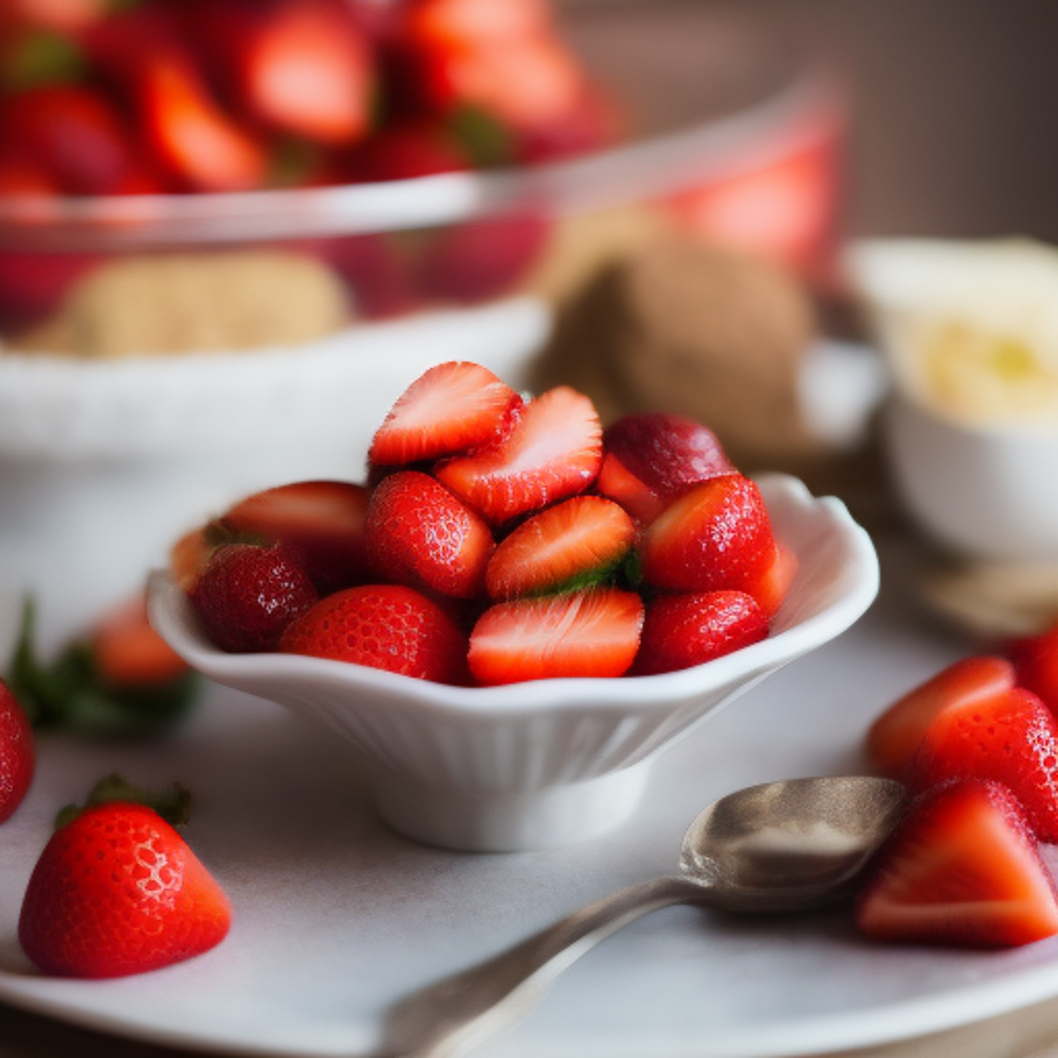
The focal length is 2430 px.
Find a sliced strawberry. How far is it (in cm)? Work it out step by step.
Position in the image: (383, 633)
Edges: (296, 620), (465, 645)
Span in the image = sqrt((465 - 296)^2 + (645 - 620)^2) = 171 px
Actual span: about 2.9 cm
Depth = focal length * actual span / span in the image = 2430 * 2.9 / 171 = 41.2 cm
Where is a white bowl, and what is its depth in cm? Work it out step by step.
Position in the image: (540, 724)
Edges: (205, 674), (875, 594)
Span in the image = sqrt((875 - 205)^2 + (674 - 594)^2) = 675 px
Actual span: about 11.5 cm
Depth = focal length * actual span / span in the image = 2430 * 11.5 / 675 = 41.4 cm
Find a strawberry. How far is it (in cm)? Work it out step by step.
Position in the image: (118, 897)
Edges: (21, 910), (220, 887)
Span in the image = sqrt((220 - 21)^2 + (910 - 887)^2) = 200 px
Actual span: about 3.2 cm
Depth = focal length * actual span / span in the image = 2430 * 3.2 / 200 = 38.9 cm
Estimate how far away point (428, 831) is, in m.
0.44
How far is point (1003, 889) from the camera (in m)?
0.40
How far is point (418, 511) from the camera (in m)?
0.41
